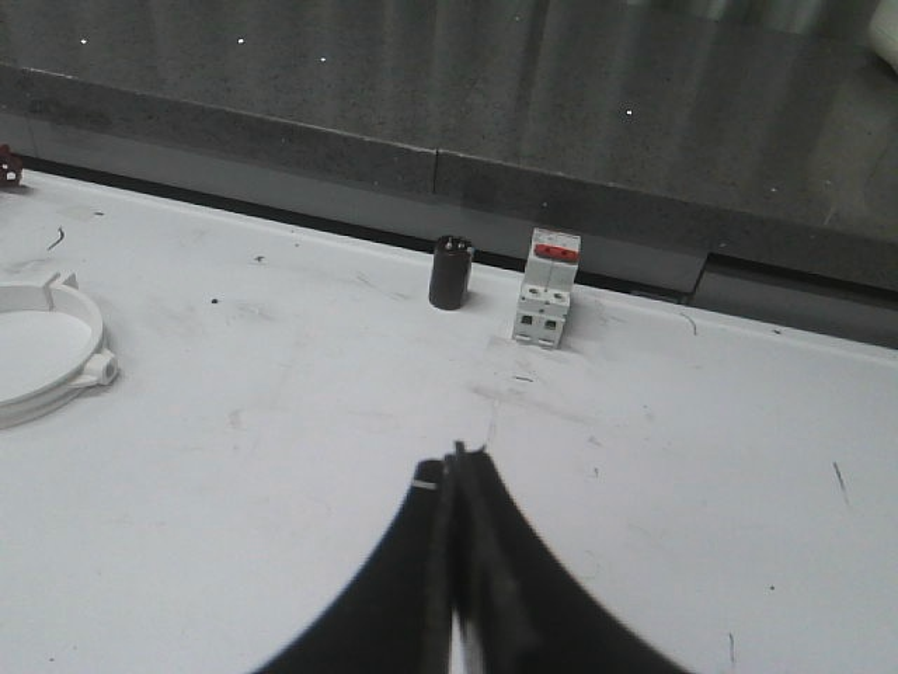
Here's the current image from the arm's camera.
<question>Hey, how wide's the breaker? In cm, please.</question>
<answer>3.4</answer>
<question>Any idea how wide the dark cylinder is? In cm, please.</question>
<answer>2.9</answer>
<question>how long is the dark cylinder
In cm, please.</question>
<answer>5.7</answer>
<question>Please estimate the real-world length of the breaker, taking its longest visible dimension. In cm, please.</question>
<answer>8.5</answer>
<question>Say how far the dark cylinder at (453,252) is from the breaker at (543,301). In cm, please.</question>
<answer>7.8</answer>
